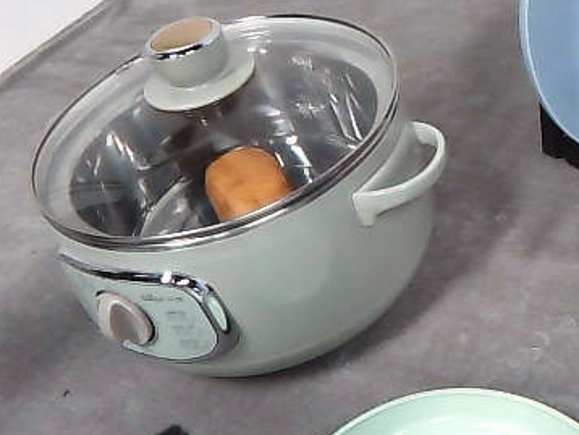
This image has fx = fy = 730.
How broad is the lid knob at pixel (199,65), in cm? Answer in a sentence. The physical width of the lid knob at pixel (199,65) comes out to 5.9cm.
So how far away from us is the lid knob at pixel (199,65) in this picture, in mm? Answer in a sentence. The distance between the lens and the lid knob at pixel (199,65) is 428mm.
